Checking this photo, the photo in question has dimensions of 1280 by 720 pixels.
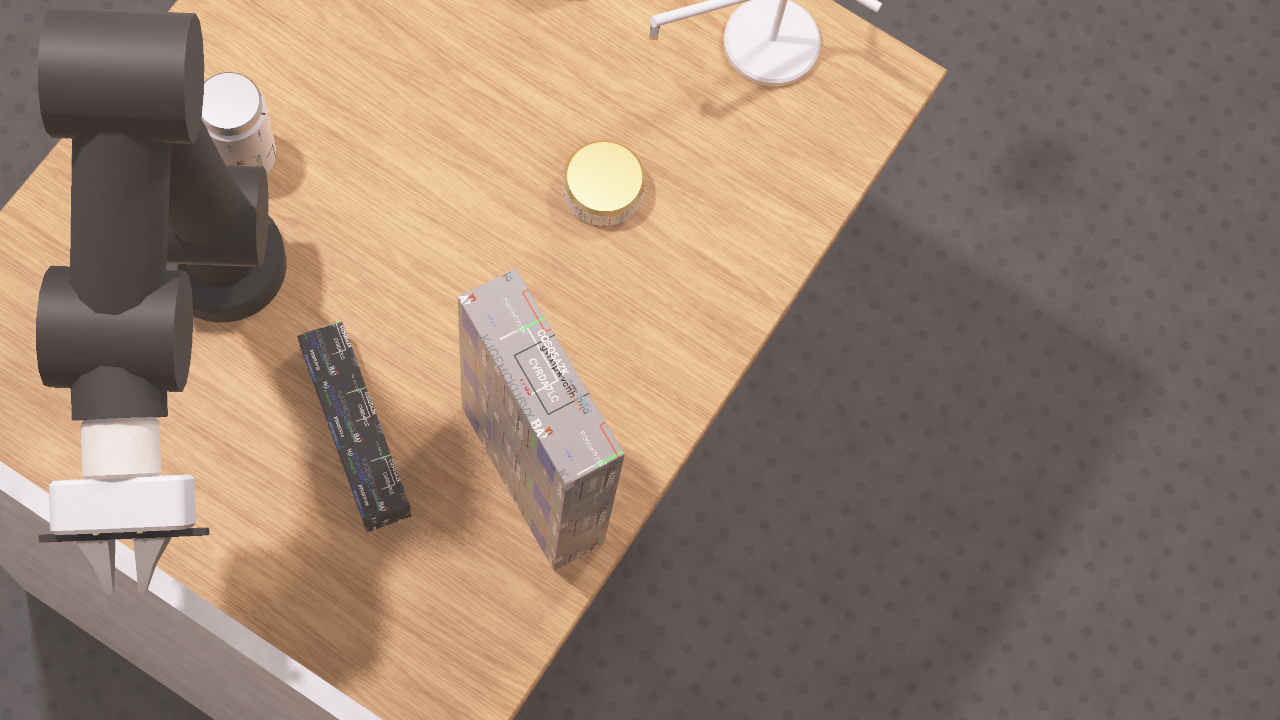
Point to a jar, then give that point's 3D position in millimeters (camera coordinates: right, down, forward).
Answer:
(238, 121), at (-389, -231, 1990)

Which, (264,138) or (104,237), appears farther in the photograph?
(264,138)

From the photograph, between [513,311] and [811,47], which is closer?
[513,311]

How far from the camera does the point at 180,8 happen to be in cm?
216.8

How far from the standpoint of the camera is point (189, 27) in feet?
4.883

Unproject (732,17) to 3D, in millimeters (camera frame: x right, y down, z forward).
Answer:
(99, -366, 2196)

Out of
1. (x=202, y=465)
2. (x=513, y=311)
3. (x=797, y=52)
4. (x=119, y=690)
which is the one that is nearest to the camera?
(x=513, y=311)

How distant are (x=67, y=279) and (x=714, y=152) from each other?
794 millimetres

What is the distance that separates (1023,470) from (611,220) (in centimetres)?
112.6

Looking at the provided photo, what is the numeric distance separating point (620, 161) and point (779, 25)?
0.745 ft

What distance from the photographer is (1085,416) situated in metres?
3.048

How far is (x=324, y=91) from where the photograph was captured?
215.0 centimetres

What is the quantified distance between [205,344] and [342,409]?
16.7 centimetres

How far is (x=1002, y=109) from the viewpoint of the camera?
10.500 feet

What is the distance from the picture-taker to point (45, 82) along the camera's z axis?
1.468m

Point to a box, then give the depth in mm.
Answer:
(536,419), 1719 mm

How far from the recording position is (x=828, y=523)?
2.967m

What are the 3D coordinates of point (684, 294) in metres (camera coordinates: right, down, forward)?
(0.046, -0.067, 2.106)

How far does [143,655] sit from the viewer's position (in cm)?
255.6
